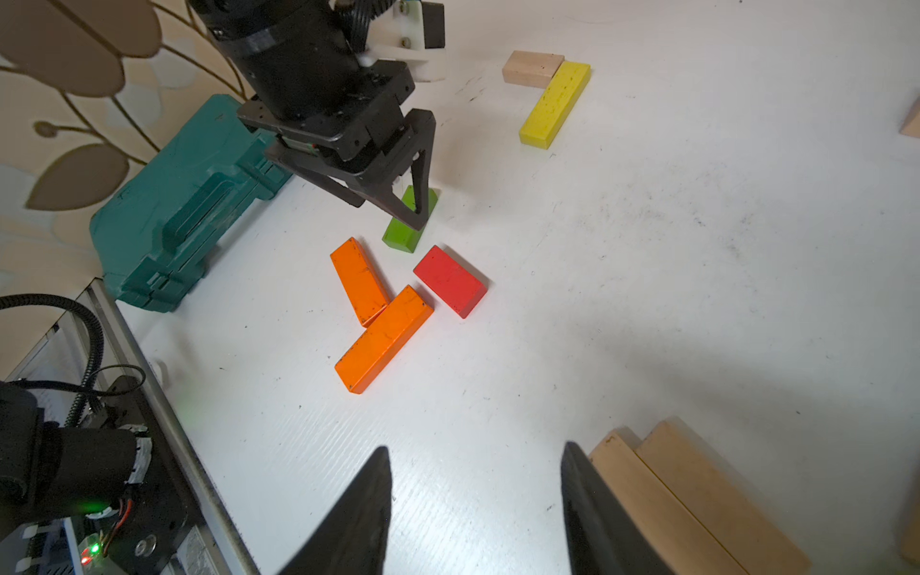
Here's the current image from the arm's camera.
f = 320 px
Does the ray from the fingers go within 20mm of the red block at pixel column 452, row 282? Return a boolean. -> false
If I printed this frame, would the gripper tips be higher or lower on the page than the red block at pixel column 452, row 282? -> lower
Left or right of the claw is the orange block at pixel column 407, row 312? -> left
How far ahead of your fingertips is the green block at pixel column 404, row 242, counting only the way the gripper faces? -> 216mm
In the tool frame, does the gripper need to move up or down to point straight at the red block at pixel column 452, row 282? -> down
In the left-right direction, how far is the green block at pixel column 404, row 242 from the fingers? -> left by 59mm
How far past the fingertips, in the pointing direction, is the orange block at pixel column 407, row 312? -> 163mm
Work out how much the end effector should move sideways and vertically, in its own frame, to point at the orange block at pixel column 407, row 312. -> left by 50mm, down by 51mm
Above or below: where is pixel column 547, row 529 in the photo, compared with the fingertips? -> below
